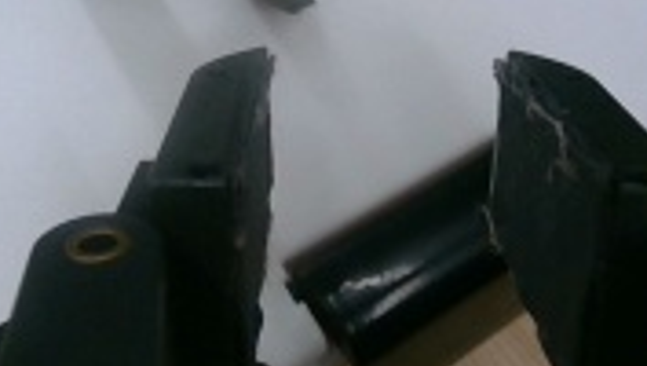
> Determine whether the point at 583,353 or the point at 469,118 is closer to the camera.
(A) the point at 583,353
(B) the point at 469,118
A
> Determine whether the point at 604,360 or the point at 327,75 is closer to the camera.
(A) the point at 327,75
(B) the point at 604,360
B
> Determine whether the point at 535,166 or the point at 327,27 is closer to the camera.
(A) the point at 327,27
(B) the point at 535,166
B
